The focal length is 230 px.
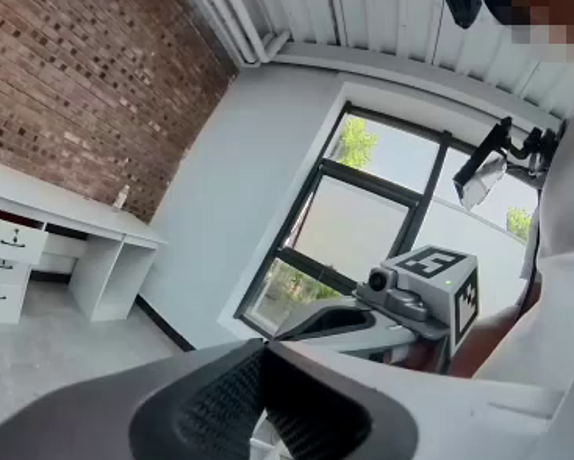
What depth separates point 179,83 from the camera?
5.751 ft

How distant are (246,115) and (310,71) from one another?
768mm

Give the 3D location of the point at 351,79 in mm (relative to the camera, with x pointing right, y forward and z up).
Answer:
(593, 1885, 1344)

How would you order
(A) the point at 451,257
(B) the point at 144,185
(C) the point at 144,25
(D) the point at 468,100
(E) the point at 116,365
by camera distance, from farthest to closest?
1. (B) the point at 144,185
2. (D) the point at 468,100
3. (C) the point at 144,25
4. (E) the point at 116,365
5. (A) the point at 451,257

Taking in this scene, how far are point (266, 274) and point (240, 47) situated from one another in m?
2.10

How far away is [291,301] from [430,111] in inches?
77.44

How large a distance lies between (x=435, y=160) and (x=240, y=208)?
1.69 metres

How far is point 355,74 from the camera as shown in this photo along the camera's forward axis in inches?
73.96

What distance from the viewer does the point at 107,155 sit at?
1474 millimetres

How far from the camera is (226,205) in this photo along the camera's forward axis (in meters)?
1.92

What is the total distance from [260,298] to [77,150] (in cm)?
184.3

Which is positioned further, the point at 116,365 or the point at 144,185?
the point at 144,185

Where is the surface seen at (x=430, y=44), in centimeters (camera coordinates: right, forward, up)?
(114.8, 142.1, 142.6)

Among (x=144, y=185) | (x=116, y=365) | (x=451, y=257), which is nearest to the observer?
(x=451, y=257)

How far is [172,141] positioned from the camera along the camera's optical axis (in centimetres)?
197.3

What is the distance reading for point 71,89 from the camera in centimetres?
103.2

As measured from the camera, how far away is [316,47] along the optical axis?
6.345ft

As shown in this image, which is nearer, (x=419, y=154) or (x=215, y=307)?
(x=215, y=307)

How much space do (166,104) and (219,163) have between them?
0.71m

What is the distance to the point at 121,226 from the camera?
4.382 ft

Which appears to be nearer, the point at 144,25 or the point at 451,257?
the point at 451,257

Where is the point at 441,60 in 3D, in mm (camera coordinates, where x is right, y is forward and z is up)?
(1294, 1521, 1373)

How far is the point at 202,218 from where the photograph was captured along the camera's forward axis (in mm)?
1950
